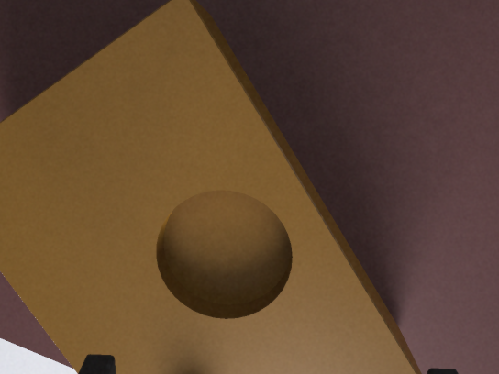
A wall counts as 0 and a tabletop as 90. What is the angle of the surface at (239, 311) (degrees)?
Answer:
0°
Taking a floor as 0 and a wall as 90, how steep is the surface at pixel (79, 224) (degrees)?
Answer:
0°
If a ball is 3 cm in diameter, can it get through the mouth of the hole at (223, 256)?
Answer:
yes
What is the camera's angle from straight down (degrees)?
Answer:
14°
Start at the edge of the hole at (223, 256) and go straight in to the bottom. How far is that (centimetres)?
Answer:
1 cm
